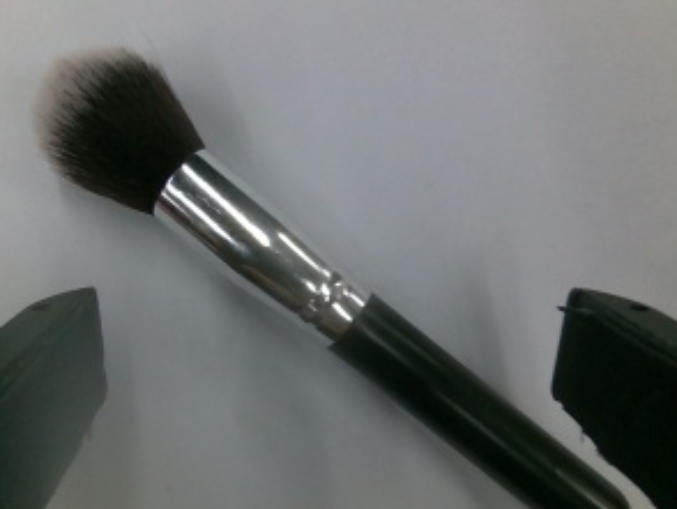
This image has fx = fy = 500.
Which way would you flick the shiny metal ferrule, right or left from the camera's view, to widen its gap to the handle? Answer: left
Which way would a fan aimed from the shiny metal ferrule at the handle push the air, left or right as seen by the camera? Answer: right
